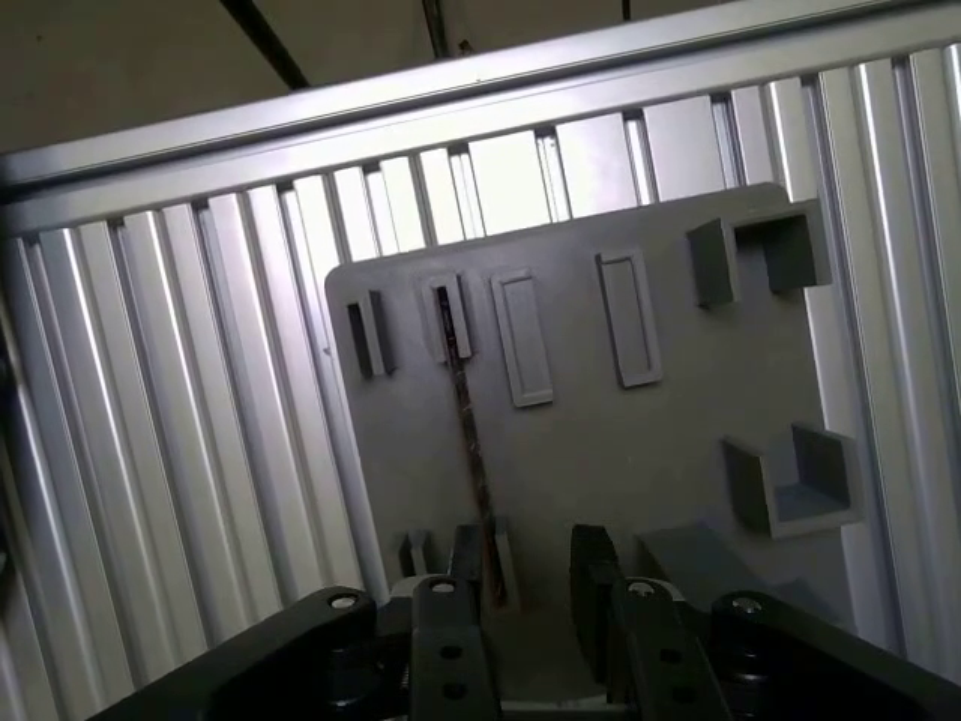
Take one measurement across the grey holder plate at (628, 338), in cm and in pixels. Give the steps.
True span: about 20.5 cm
Edge pixels: (363, 461), (818, 401)
Span in the image = sqrt((818 - 363)^2 + (461 - 401)^2) = 459 px
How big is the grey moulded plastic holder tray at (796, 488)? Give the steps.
True span: about 5.1 cm
Edge pixels: (730, 493), (856, 467)
Span in the image = sqrt((856 - 730)^2 + (493 - 467)^2) = 129 px
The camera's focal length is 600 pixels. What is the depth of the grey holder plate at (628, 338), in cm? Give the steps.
Distance = focal length * true span / span in the image = 600 * 20.5 / 459 = 26.8 cm
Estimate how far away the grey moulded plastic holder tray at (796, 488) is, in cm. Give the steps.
Distance = focal length * true span / span in the image = 600 * 5.1 / 129 = 23.7 cm
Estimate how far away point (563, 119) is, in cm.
26.1
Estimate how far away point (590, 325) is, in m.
0.259
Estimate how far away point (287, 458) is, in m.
0.275
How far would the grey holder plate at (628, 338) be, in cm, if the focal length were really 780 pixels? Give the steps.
Distance = focal length * true span / span in the image = 780 * 20.5 / 459 = 34.8 cm
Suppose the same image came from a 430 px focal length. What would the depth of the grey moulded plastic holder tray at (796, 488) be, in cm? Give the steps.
Distance = focal length * true span / span in the image = 430 * 5.1 / 129 = 17.0 cm
